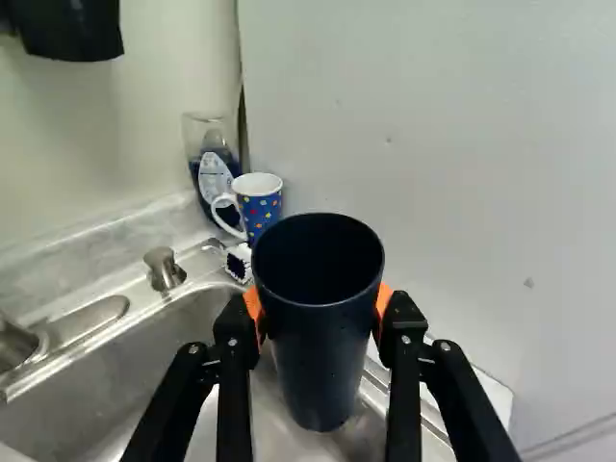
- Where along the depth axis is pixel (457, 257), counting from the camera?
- About 28.1 cm.
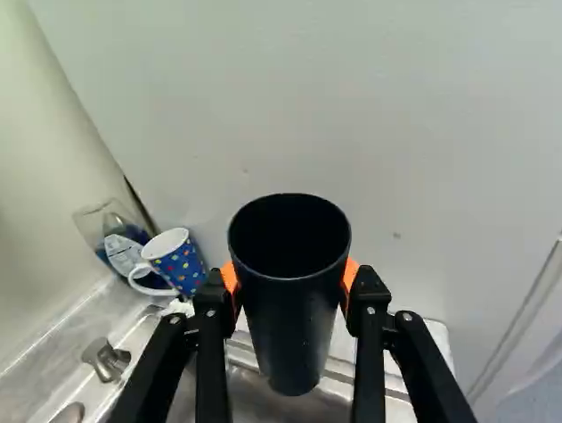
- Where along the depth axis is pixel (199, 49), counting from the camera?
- About 24.3 cm.
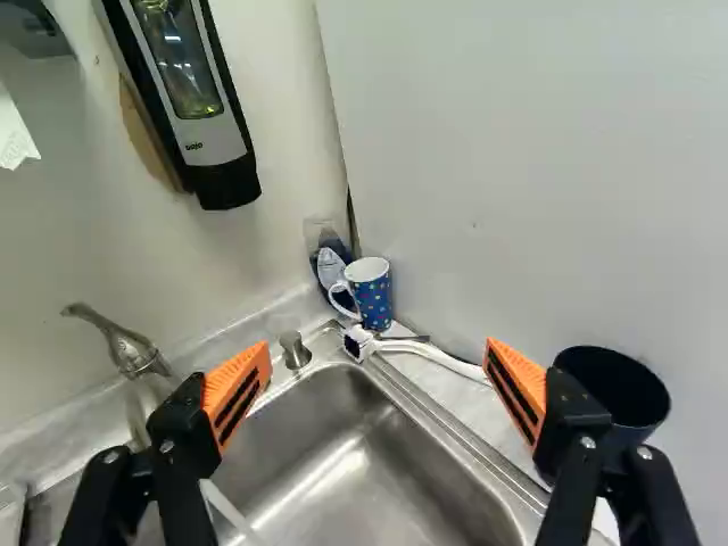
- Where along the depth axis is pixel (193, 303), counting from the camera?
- About 48.8 cm.
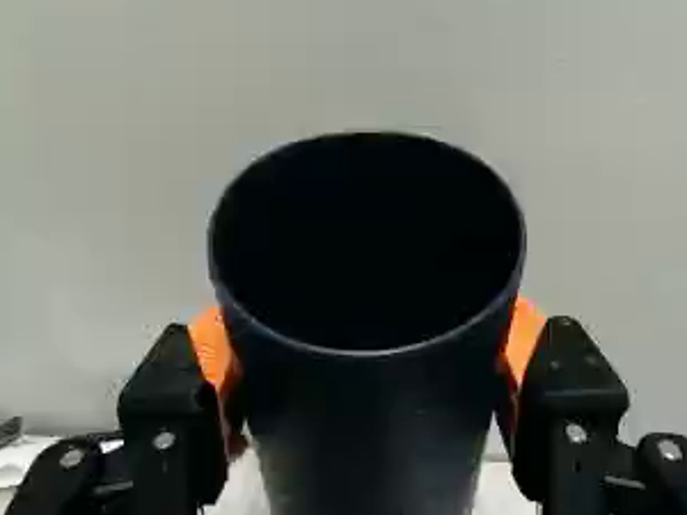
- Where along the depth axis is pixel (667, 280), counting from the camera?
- About 23.5 cm.
